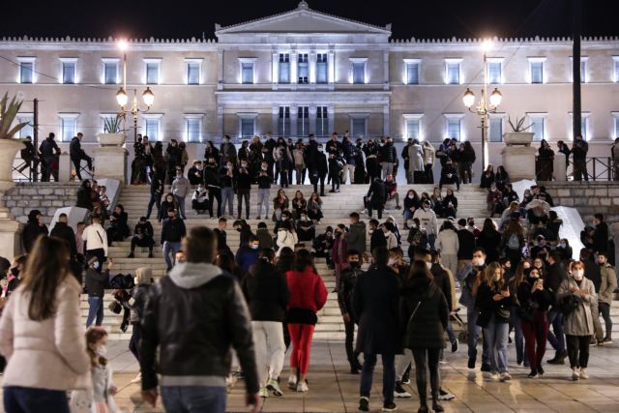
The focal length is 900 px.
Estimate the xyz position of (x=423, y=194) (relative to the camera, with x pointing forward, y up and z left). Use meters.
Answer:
(21.44, 0.28, -2.72)

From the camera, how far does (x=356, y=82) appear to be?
57.6 m

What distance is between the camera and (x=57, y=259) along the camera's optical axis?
5.04 meters

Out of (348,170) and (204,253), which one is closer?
(204,253)

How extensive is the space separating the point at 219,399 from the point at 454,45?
181ft

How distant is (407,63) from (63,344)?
54652 mm

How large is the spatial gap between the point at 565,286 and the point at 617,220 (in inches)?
573

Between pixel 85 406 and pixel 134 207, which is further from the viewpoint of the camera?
pixel 134 207

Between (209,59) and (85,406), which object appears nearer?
(85,406)

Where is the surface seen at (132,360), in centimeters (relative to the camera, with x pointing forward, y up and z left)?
(1259, -216, 248)

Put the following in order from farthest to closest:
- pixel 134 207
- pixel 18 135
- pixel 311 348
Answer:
pixel 18 135 → pixel 134 207 → pixel 311 348

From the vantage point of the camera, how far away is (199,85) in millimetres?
57719

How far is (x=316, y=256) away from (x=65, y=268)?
48.2ft

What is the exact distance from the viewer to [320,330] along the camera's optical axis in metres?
16.1

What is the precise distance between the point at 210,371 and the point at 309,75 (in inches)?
2110

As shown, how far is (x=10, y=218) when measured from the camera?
17250mm

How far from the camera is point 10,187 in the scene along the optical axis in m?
16.7

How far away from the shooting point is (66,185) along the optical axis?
984 inches

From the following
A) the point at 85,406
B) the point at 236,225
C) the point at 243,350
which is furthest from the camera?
the point at 236,225

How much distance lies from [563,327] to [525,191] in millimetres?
11694

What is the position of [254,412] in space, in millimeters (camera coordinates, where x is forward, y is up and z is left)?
(4734, -1089, 289)

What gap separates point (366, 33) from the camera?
57656mm

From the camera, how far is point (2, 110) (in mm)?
16219
